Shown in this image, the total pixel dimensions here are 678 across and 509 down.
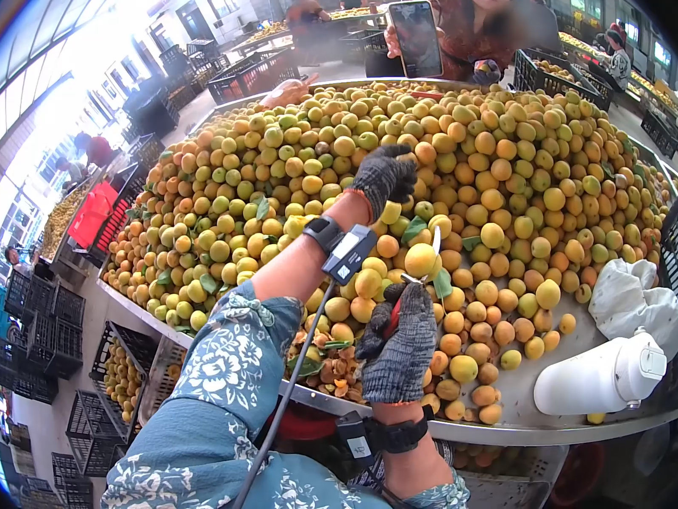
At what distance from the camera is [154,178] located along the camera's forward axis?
635mm

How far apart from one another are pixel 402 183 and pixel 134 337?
1223 mm

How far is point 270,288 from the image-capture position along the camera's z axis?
28.7 centimetres

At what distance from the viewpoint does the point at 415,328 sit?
240mm

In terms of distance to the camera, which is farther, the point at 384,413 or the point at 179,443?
the point at 384,413

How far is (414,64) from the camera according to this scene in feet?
1.26

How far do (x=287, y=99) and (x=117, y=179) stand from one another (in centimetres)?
100.1

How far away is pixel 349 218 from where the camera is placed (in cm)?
33.0

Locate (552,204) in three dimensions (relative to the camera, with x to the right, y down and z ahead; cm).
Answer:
(43.6, -11.1, 39.3)

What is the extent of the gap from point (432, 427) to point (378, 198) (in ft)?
1.08

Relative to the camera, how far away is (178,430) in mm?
123

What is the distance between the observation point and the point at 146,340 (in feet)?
3.08

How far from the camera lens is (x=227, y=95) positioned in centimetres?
127.6

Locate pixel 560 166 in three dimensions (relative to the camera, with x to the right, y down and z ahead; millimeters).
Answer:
(472, -198, 384)

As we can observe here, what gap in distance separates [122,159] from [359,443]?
8.931ft

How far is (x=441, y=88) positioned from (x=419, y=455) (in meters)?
1.06

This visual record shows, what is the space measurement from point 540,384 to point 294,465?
39.7 centimetres

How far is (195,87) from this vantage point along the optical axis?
2897 mm

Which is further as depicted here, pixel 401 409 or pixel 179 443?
pixel 401 409

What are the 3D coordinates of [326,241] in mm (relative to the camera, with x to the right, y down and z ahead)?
(-15, -15, 312)
